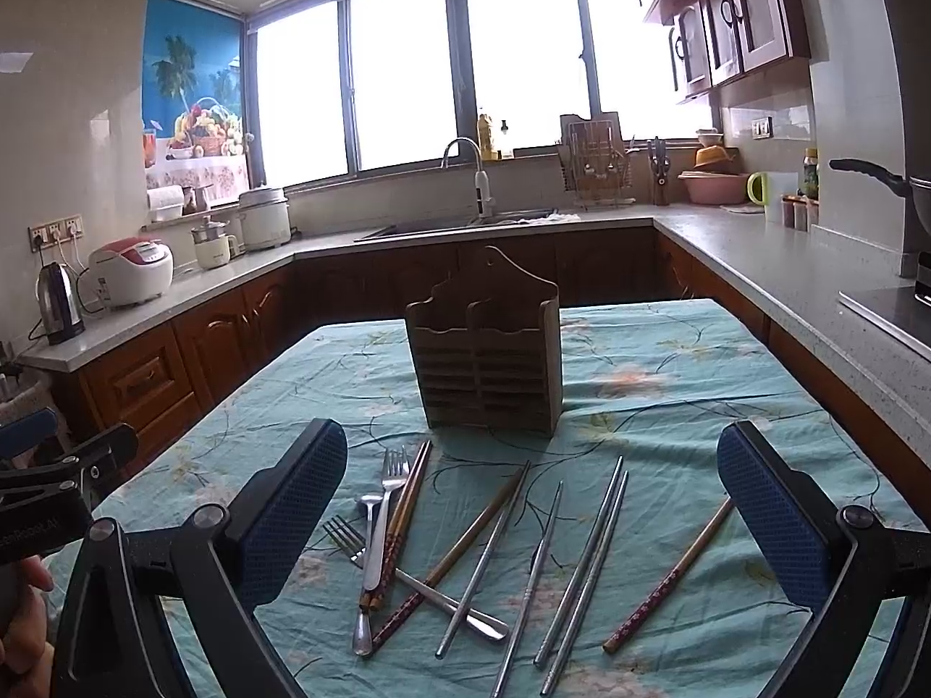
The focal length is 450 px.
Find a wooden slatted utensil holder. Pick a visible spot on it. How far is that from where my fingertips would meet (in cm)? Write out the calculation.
Where the fingertips would meet: pixel (532, 416), depth ≈ 12.9 cm
Wooden slatted utensil holder: pixel (485, 337), depth ≈ 42.4 cm
Forward = object depth − fingertip depth = 42.4 − 12.9 = 29.5 cm
Right of the fingertips ≈ -4.2 cm
Down from the fingertips ≈ 0.6 cm
Straight-line distance = √(forward² + right² + down²) = √(29.5² + (-4.2)² + 0.6²) = 29.8 cm
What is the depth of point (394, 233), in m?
1.896
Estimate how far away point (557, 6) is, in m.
1.968
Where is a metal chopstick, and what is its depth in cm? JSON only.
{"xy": [546, 542], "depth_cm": 29.6}
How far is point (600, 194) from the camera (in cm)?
187.6
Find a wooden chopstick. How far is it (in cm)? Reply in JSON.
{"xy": [678, 572], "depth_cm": 24.7}
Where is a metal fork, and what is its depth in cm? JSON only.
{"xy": [344, 536], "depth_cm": 30.8}
